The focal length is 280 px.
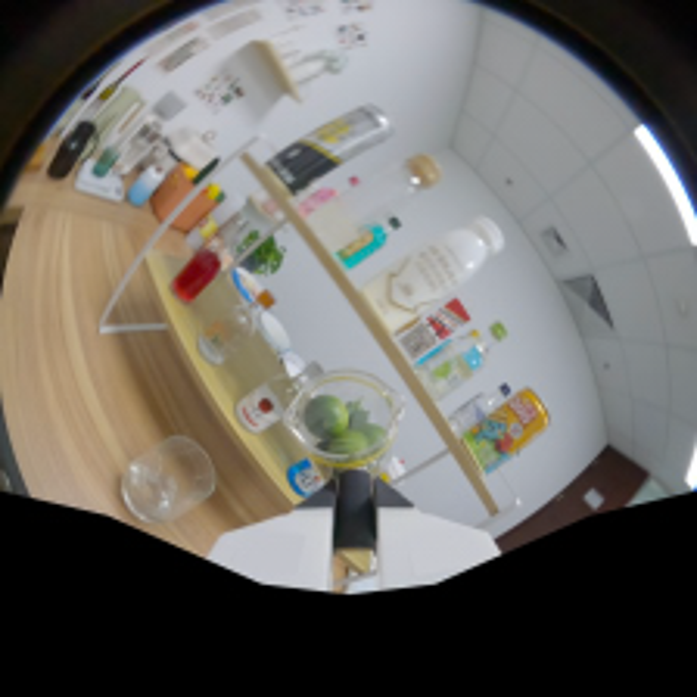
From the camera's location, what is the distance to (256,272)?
1391mm

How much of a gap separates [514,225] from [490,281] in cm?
61.0

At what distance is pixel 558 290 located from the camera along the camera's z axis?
1.810m

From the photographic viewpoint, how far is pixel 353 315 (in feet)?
6.766

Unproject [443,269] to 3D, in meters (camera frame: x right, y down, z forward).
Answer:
(0.081, -0.070, 0.217)

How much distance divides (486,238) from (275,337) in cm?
57.9

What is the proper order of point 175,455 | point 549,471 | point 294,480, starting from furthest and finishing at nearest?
point 549,471 → point 294,480 → point 175,455

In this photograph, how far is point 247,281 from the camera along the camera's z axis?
26.50 inches

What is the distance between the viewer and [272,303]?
26.0 cm

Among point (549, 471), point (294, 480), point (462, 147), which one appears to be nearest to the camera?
point (294, 480)

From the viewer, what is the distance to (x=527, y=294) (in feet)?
6.097

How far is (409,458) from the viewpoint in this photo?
2.103 meters

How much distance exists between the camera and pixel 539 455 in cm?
194.7

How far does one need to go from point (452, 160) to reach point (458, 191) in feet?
1.149

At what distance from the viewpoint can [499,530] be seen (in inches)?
81.02

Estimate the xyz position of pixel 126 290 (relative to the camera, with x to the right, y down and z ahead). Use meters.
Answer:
(-0.414, -0.111, 0.366)

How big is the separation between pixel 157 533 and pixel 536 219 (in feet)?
8.147

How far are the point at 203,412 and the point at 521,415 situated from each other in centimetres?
46.4

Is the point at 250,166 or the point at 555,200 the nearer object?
the point at 250,166

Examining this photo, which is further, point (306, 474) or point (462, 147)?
point (462, 147)

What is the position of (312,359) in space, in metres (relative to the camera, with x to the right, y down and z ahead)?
(-0.284, 0.071, 2.136)

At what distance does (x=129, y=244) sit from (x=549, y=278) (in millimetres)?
2660
